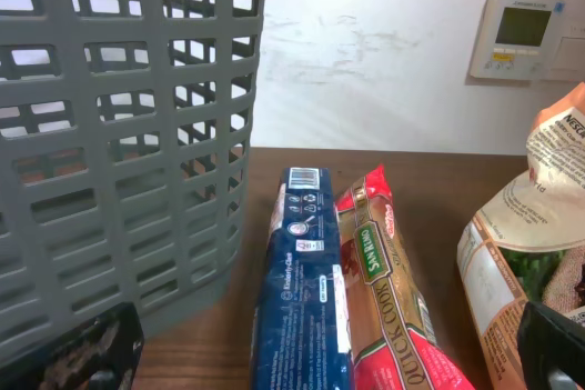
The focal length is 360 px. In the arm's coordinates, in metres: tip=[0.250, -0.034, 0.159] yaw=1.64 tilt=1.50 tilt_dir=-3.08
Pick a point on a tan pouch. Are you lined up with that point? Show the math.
Tan pouch: pixel (582, 235)
Going straight down, the gripper lands: below the image
Gap right in the image: about 0.178 m
Gap up in the image: about 0.137 m
Image right, in the arm's axes = (cos(yaw), sin(yaw)) = (cos(1.64), sin(1.64)) = (-0.069, 0.998)
Image up, in the arm's axes = (-sin(yaw), cos(yaw)) = (-0.998, -0.069)
Move = gap right * image right + gap up * image up = 0.178 * (-0.069, 0.998) + 0.137 * (-0.998, -0.069) = (-0.149, 0.168) m
Target = tip + move = (0.250, -0.034) + (-0.149, 0.168) = (0.101, 0.134) m
Length of the move = sqrt((-0.149)^2 + 0.168^2) = 0.225 m
Lined up (within 0.02 m)? 0.225 >= 0.02, so no
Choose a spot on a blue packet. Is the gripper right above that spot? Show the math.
Blue packet: pixel (306, 290)
Going straight down, the gripper lands: below the image
Gap right in the image: about -0.010 m
Gap up in the image: about 0.114 m
Image right, in the arm's axes = (cos(yaw), sin(yaw)) = (cos(1.64), sin(1.64)) = (-0.069, 0.998)
Image up, in the arm's axes = (-sin(yaw), cos(yaw)) = (-0.998, -0.069)
Move = gap right * image right + gap up * image up = -0.010 * (-0.069, 0.998) + 0.114 * (-0.998, -0.069) = (-0.113, -0.018) m
Target = tip + move = (0.250, -0.034) + (-0.113, -0.018) = (0.137, -0.052) m
Length of the move = sqrt((-0.113)^2 + (-0.018)^2) = 0.114 m
Lined up (within 0.02 m)? 0.114 >= 0.02, so no
